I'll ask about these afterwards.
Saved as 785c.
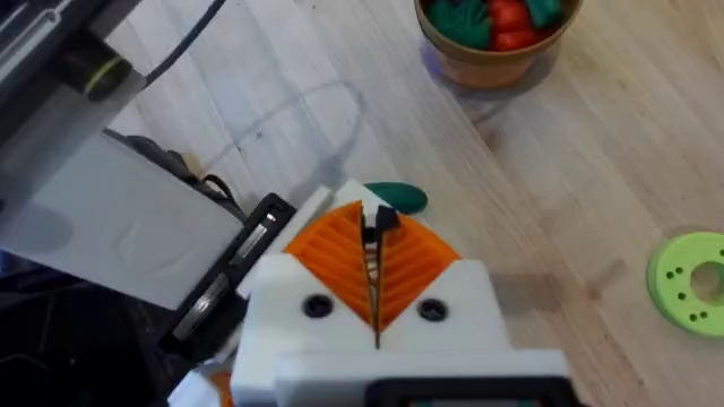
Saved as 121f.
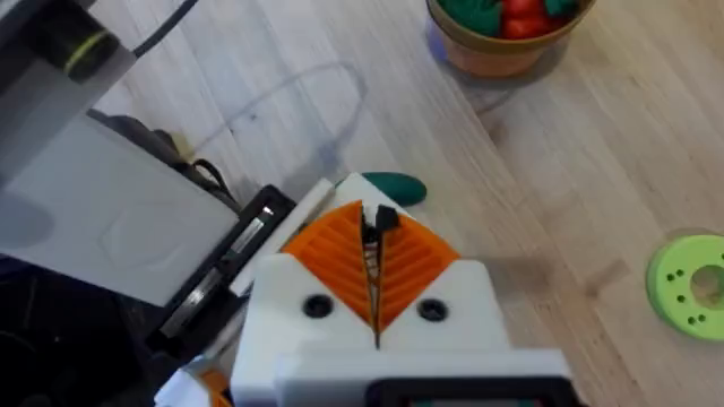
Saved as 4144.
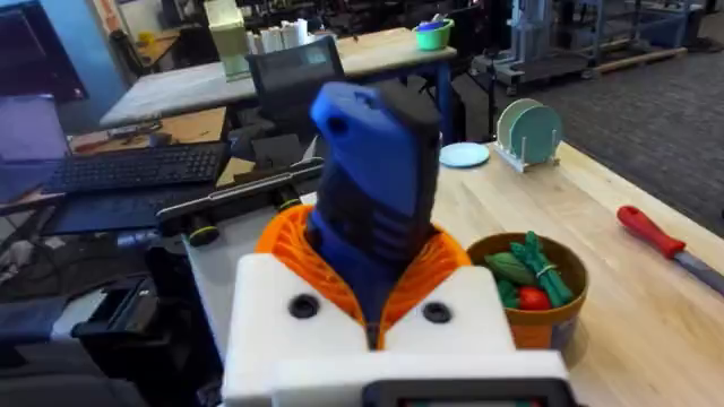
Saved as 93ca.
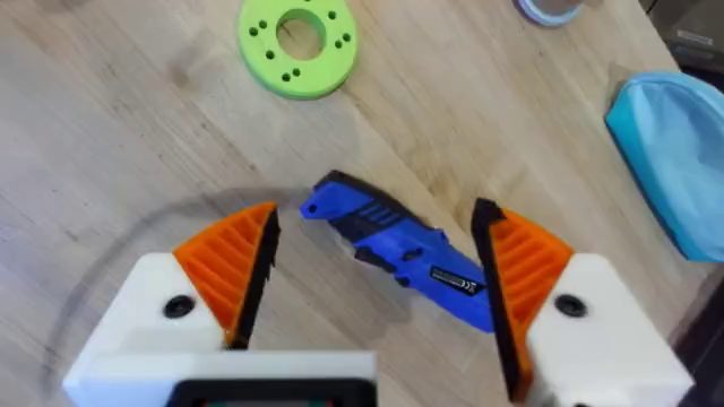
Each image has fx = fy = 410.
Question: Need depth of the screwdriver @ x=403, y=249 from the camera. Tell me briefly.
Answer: The camera is 282 mm from the screwdriver @ x=403, y=249.

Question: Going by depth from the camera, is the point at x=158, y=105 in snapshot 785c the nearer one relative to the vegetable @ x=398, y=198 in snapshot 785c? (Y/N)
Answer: N

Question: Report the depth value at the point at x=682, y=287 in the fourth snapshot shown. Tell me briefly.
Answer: Around 465 mm.

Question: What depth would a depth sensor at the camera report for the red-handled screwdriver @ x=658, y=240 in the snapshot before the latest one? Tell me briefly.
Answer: About 591 mm.

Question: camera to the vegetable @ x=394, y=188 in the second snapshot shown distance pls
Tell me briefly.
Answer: Around 377 mm.

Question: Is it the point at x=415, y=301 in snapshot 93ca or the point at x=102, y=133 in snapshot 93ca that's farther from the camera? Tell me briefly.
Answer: It's the point at x=415, y=301 in snapshot 93ca.

